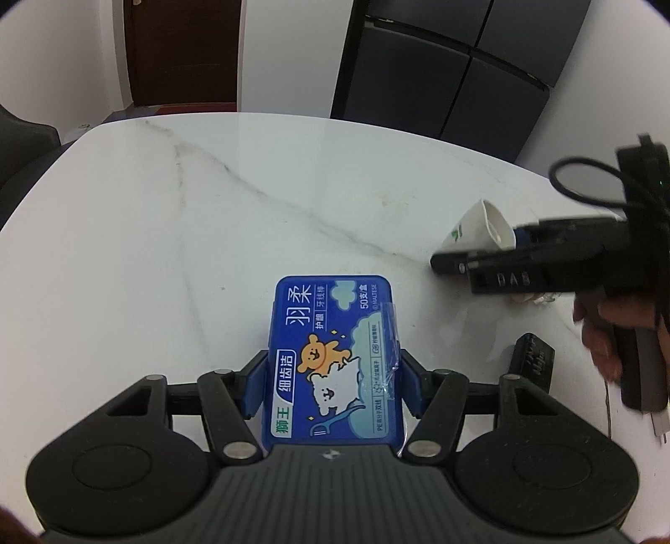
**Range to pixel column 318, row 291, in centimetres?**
Depth: 14.7 cm.

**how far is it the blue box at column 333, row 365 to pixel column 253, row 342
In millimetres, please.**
About 78 mm apart.

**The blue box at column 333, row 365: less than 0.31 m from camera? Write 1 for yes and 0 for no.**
1

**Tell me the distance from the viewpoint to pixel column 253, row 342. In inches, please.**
Looks like 7.3 in.

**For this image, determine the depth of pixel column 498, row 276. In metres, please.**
Depth: 0.166 m.

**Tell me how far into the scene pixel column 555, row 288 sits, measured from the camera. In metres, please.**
I'd say 0.138 m.

